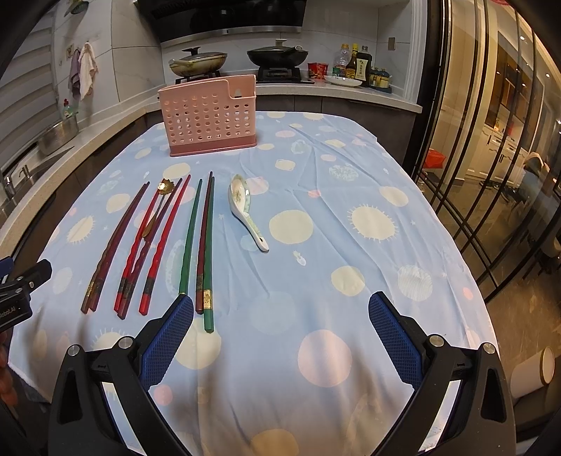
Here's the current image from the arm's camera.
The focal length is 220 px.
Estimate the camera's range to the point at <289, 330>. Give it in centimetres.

16.7 cm

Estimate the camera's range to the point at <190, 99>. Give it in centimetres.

30.9 cm

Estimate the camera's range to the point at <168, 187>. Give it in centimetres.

29.5 cm

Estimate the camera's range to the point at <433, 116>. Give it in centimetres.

74.1 cm

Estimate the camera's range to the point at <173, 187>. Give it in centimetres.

30.2 cm

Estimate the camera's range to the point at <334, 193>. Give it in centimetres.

30.0 cm

